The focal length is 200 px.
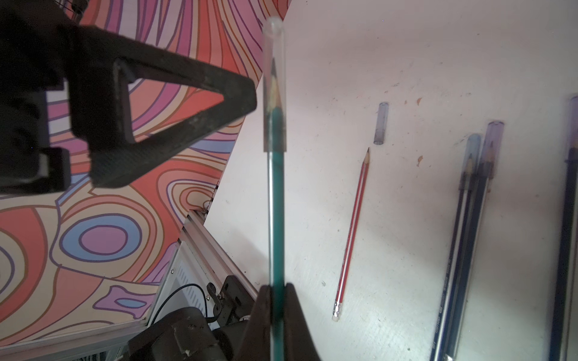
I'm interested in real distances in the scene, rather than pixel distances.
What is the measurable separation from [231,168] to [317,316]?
289 millimetres

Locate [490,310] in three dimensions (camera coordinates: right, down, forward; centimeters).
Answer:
(16.4, 9.4, 15.6)

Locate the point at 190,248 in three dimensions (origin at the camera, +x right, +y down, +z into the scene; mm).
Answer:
(-196, 141, 449)

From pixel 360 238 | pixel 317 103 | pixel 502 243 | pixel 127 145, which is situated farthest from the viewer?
pixel 317 103

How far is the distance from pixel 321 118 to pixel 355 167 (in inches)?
3.73

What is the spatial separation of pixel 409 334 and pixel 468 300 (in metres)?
0.06

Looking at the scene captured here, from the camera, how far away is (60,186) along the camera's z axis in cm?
9.1

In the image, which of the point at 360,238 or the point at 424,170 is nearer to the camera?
the point at 424,170

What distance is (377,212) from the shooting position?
8.78 inches

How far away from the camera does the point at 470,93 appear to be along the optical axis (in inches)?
7.70

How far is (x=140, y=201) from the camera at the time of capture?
1.370ft

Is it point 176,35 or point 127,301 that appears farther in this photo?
point 127,301

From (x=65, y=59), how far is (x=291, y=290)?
12.8 centimetres

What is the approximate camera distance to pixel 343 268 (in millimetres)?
229

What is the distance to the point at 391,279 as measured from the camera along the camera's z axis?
0.20 metres

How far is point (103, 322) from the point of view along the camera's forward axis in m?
0.45

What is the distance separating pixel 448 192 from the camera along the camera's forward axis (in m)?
0.19

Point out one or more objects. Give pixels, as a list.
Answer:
- clear protective cover (274, 87)
- green pencil (277, 218)
